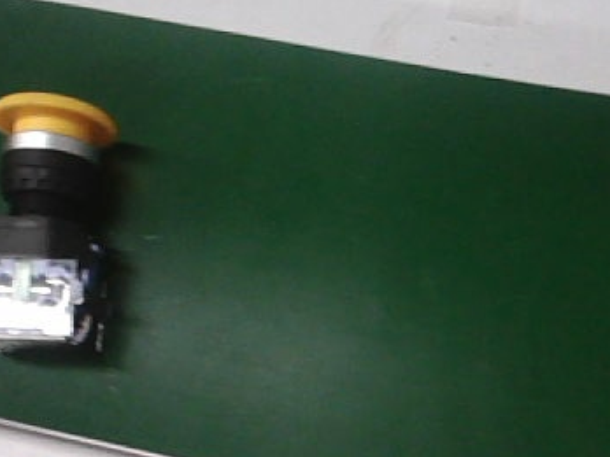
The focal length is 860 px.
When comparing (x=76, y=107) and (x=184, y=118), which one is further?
(x=184, y=118)

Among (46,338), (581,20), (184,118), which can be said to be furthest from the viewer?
(581,20)

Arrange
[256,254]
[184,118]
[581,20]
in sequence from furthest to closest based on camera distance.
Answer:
[581,20] > [184,118] > [256,254]

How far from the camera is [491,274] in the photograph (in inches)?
10.88

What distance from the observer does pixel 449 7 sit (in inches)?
15.66

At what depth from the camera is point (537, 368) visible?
0.264 metres

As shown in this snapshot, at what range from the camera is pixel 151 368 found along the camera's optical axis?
0.902 ft

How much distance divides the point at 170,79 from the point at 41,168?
0.199 ft

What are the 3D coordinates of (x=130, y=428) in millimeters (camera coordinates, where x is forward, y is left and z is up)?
(269, 54, -62)

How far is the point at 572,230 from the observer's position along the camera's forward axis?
279 mm

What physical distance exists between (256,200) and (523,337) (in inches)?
3.88

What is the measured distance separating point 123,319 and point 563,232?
0.479 feet

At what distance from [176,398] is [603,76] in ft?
0.771

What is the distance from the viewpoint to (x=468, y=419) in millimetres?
260

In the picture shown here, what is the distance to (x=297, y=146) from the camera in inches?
11.73

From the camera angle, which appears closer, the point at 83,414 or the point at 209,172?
the point at 83,414

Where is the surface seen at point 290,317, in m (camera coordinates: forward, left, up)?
(0.277, 0.005, -0.029)

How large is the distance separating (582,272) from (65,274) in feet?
0.531

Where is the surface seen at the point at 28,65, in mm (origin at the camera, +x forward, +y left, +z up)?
(317, 98, 57)

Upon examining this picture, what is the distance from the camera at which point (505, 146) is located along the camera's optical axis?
0.957ft

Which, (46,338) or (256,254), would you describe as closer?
(46,338)

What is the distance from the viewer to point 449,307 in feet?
0.898

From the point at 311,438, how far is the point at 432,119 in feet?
0.379
